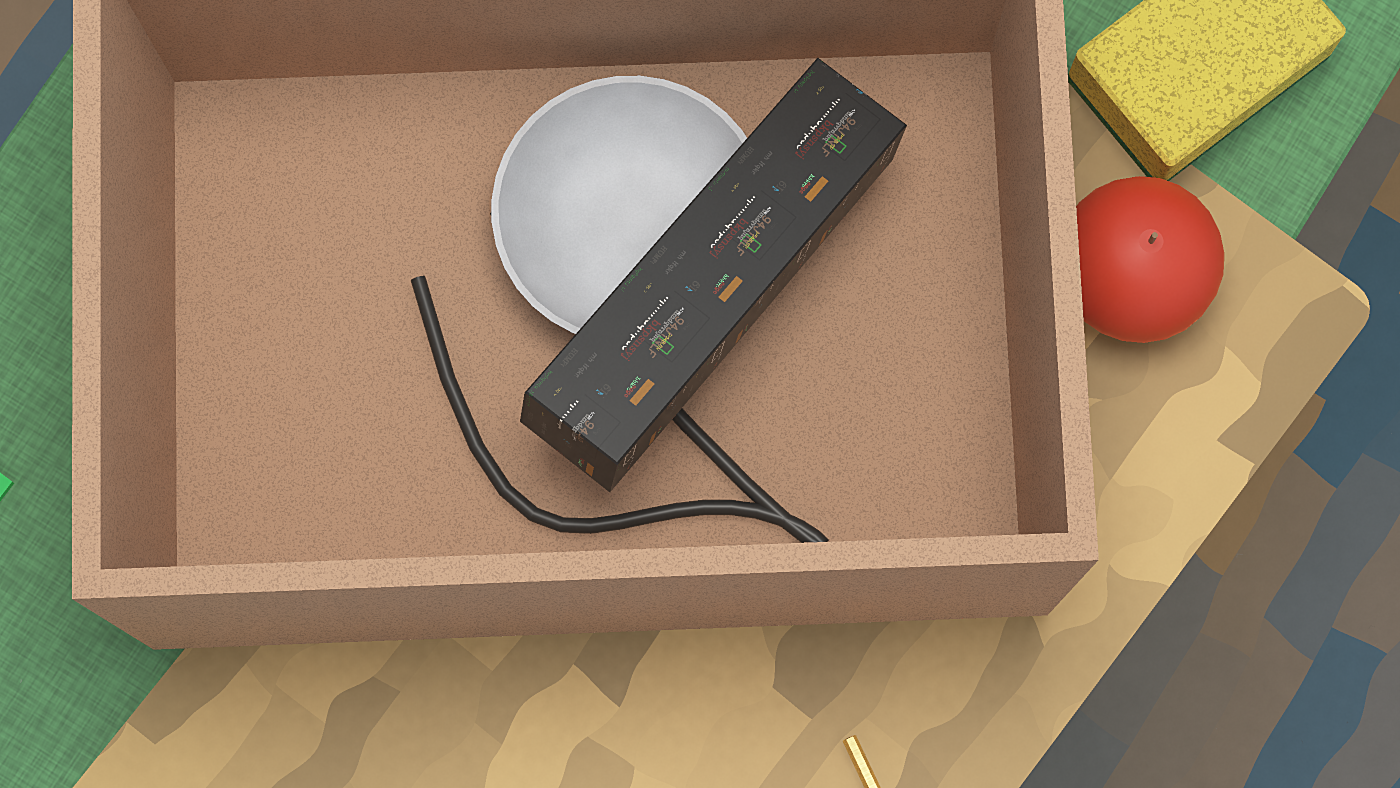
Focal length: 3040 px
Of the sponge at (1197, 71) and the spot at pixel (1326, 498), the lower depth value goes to the sponge at (1197, 71).
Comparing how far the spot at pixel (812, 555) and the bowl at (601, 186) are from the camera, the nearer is the spot at pixel (812, 555).
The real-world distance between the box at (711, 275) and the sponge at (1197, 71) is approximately 0.24 metres.
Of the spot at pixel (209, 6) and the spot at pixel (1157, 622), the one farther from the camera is the spot at pixel (1157, 622).
